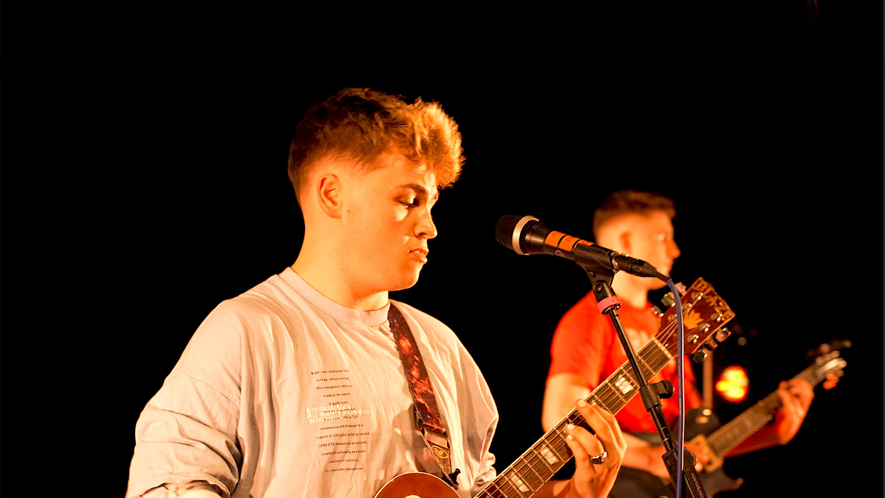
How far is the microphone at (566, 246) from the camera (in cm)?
298.2
